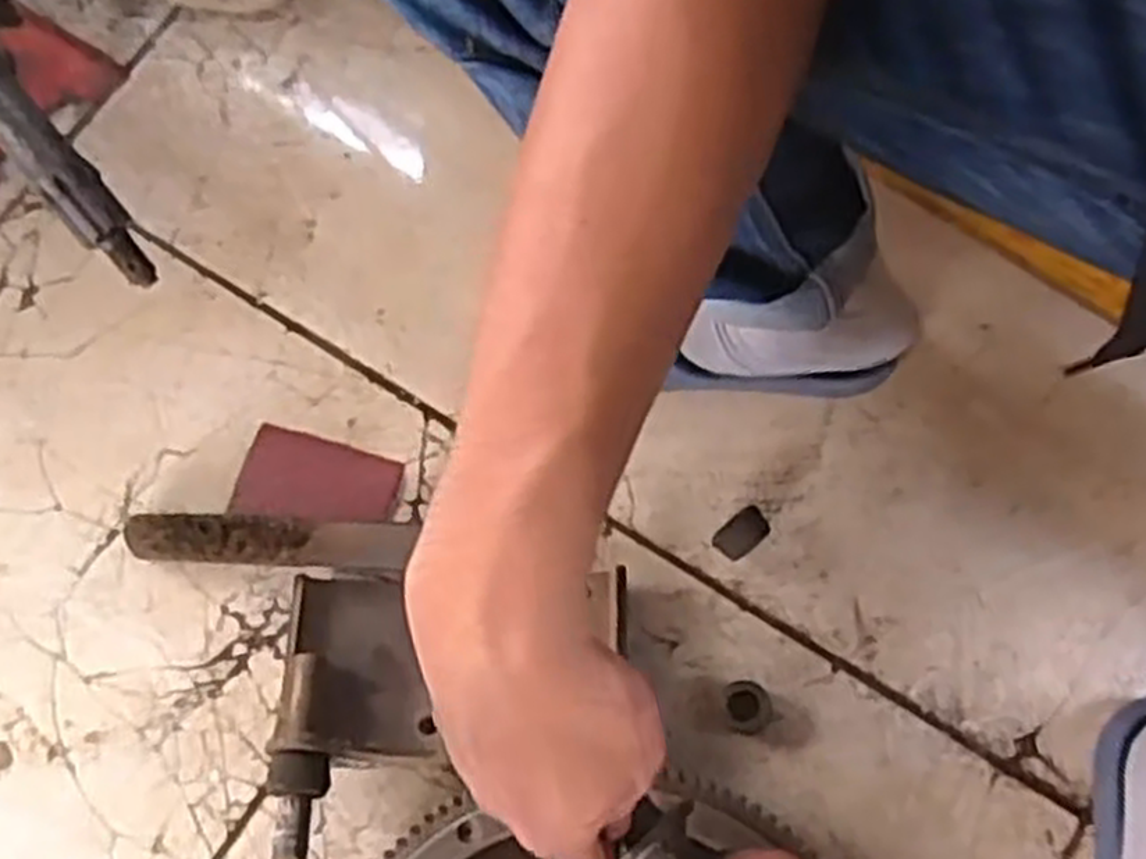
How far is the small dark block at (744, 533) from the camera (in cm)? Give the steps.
Endpoints: (720, 553), (763, 513)
Actual size ≈ 3.6 cm
Apparent size = √((763 − 720)² + (553 − 513)²) = 59 px
Focal length ≈ 1110 px
Distance = focal length × actual size ÷ apparent size = 1110 × 3.6 ÷ 59 = 67.7 cm
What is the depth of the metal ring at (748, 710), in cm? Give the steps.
Endpoints: (748, 680), (748, 735)
Actual size ≈ 3.2 cm
Apparent size = 735 − 680 = 55 px
Distance = focal length × actual size ÷ apparent size = 1110 × 3.2 ÷ 55 = 64.6 cm
